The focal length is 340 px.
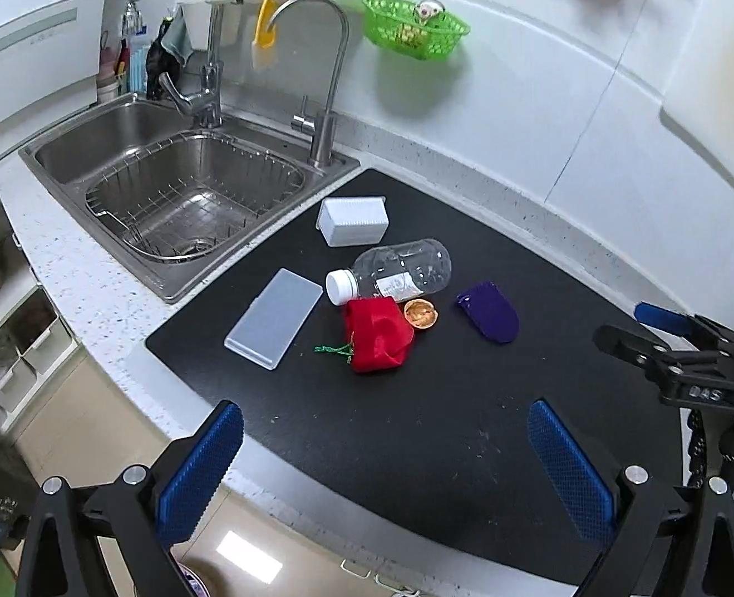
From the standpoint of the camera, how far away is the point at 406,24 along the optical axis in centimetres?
33.8

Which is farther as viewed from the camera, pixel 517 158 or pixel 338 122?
pixel 338 122

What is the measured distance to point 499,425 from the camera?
288 mm

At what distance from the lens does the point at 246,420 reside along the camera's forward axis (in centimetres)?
24.5

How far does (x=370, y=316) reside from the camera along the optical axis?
27.4 cm

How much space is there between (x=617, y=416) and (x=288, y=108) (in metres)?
0.756

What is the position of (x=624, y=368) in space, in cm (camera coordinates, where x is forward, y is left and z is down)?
(37.5, -36.2, 9.7)

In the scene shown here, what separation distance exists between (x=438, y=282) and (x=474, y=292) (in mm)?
60

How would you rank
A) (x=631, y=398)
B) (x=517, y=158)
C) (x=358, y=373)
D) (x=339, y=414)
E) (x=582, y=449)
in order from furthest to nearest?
1. (x=517, y=158)
2. (x=631, y=398)
3. (x=358, y=373)
4. (x=339, y=414)
5. (x=582, y=449)

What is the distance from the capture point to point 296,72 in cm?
55.1

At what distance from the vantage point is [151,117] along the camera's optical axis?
0.670 metres

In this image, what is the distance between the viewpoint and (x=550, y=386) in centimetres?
33.1

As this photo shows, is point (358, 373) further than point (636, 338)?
Yes

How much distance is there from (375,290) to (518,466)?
0.695ft

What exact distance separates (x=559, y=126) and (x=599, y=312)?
294 millimetres

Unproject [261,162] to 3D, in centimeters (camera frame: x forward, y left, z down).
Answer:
(53.5, 18.1, -23.2)

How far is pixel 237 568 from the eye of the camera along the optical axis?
0.685 metres

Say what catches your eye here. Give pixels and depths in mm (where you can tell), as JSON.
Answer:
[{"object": "brown walnut shell", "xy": [420, 314], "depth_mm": 346}, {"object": "black mat", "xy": [411, 436], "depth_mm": 266}, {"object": "clear plastic bottle", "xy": [400, 275]}, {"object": "purple pouch", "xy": [489, 311], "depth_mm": 370}, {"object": "white box", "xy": [353, 220], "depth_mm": 375}, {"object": "green basket", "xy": [417, 30], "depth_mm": 340}]
